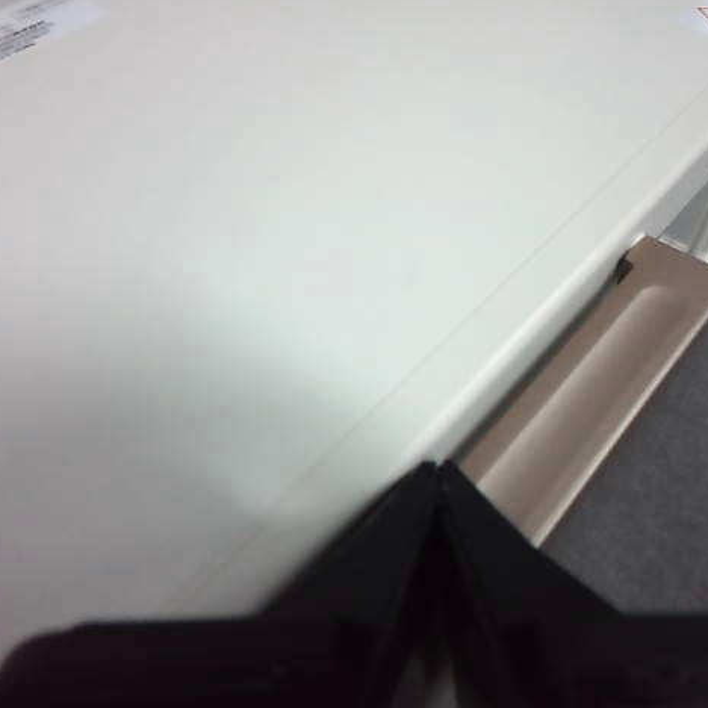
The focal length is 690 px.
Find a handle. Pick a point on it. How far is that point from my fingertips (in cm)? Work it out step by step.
Where the fingertips would meet: at (442, 510), depth ≈ 12.3 cm
Handle: at (599, 381), depth ≈ 16.1 cm
Ahead = object depth − fingertip depth = 16.1 − 12.3 = 3.8 cm
Right of the fingertips ≈ 3.7 cm
Down from the fingertips ≈ -2.1 cm
Straight-line distance = √(ahead² + right² + down²) = √(3.8² + 3.7² + (-2.1)²) = 5.7 cm
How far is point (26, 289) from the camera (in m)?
0.150
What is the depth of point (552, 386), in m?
0.159
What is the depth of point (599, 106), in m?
0.197
